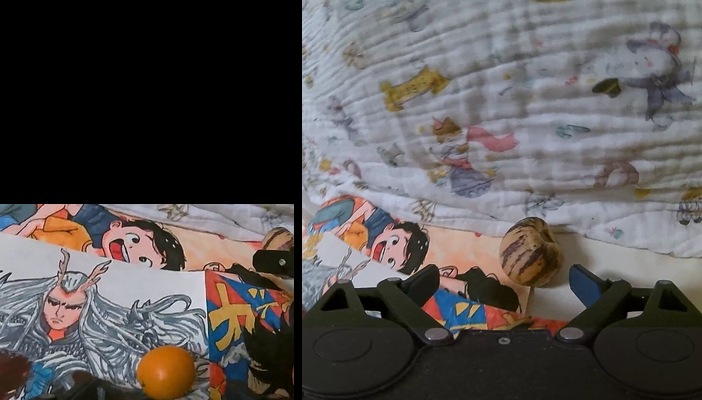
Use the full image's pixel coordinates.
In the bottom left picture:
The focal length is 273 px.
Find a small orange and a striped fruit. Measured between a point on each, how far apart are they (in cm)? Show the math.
Small orange: pixel (166, 372), depth ≈ 15.3 cm
Striped fruit: pixel (280, 236), depth ≈ 25.4 cm
Offset across the image ≈ 16.6 cm
Depth offset = 25.4 - 15.3 = 10.1 cm
Distance = sqrt(offset across the image^2 + depth offset^2) = sqrt(16.6^2 + 10.1^2) = 19.4 cm
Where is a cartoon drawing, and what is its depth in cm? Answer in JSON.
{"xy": [70, 305], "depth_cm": 19.6}
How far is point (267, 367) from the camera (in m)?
0.20
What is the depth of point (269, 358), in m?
0.21
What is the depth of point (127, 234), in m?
0.25
